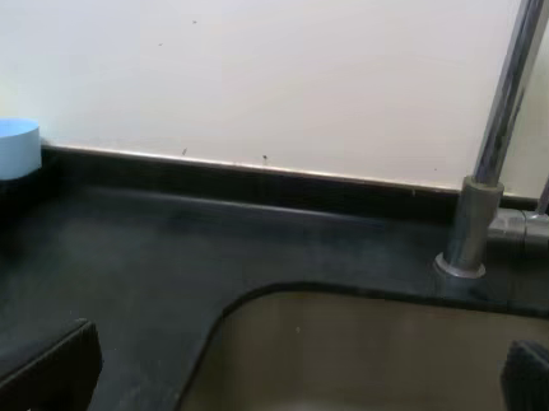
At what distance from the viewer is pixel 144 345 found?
0.310 m

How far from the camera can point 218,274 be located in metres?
0.390

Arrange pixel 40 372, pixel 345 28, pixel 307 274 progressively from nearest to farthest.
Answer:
pixel 40 372
pixel 307 274
pixel 345 28

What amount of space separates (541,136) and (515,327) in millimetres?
232

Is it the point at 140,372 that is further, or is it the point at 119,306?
the point at 119,306

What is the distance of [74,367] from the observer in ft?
0.292

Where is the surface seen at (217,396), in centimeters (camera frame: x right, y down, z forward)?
(-4.2, 14.2, 31.3)

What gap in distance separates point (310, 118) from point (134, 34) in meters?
0.216

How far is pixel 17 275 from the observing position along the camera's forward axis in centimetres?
38.3

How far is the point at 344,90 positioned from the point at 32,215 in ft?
1.226

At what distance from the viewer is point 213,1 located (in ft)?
1.461

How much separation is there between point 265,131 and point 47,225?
25.9cm

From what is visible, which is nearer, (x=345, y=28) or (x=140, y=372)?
(x=140, y=372)

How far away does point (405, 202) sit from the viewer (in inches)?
19.21

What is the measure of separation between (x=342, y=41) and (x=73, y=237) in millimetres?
348

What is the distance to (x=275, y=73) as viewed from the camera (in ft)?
1.529

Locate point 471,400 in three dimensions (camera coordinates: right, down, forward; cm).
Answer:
(17.6, 17.4, 35.9)

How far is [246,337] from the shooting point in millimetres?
352

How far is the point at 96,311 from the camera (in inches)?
13.52

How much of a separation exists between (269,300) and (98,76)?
334mm

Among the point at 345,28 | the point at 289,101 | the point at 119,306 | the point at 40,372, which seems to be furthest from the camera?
the point at 289,101

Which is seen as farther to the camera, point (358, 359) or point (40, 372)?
point (358, 359)

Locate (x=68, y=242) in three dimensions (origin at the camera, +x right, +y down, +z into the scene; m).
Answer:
(-0.207, 0.037, 0.433)
